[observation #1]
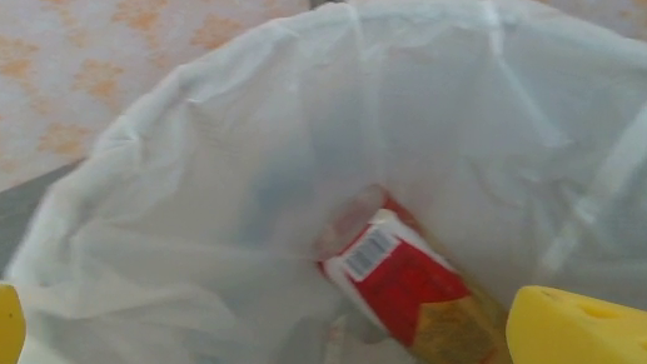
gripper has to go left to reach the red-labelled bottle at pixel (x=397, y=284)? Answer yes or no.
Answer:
no
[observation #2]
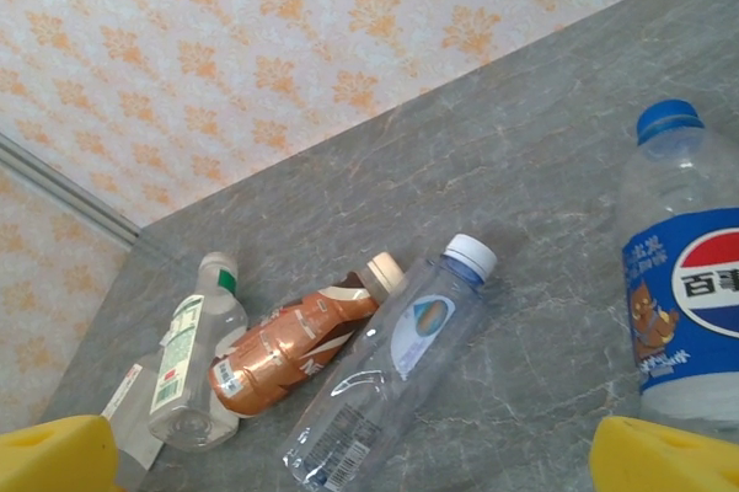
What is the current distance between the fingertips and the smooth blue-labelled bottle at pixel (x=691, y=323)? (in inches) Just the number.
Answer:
6.5
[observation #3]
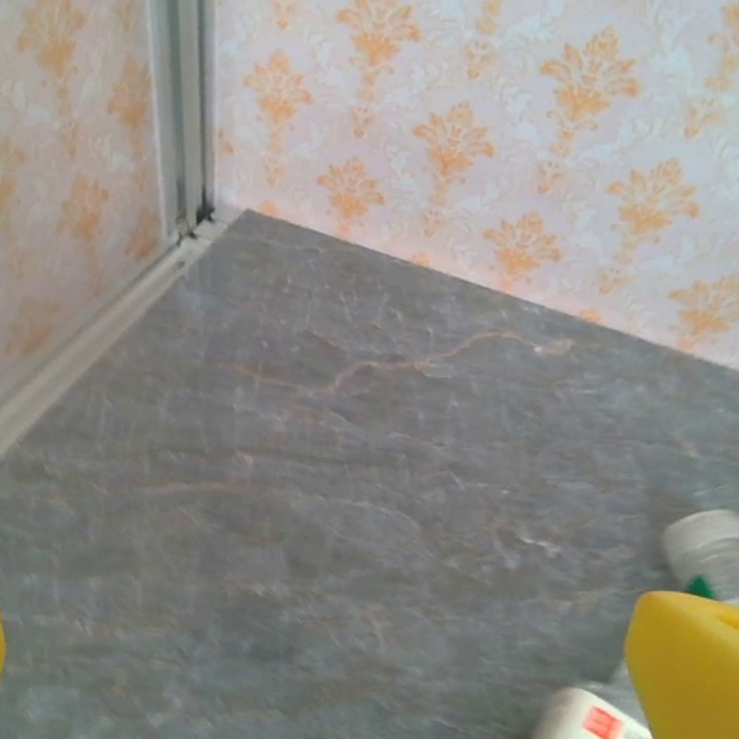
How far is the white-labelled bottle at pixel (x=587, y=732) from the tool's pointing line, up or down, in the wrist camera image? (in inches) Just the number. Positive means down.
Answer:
+5.8
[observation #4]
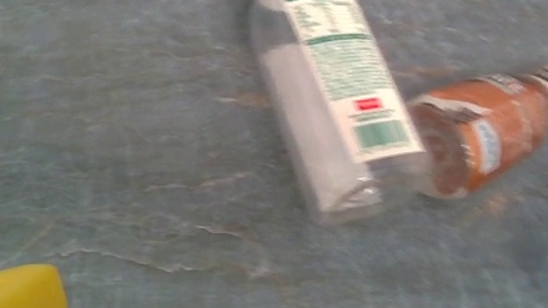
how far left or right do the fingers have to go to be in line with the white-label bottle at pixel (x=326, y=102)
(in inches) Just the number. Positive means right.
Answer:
+0.3
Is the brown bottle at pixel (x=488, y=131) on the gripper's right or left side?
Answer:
right
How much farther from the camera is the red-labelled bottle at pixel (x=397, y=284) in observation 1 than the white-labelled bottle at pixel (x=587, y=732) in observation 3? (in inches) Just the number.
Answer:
1.7
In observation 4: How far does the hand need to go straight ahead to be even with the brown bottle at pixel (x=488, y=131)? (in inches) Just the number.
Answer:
6.2
